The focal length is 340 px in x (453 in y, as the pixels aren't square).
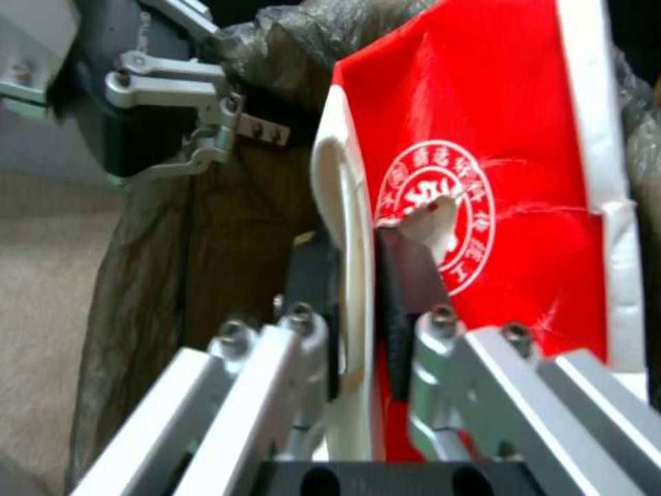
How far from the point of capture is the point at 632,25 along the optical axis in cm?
45.6

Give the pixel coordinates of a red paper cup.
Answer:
(509, 172)
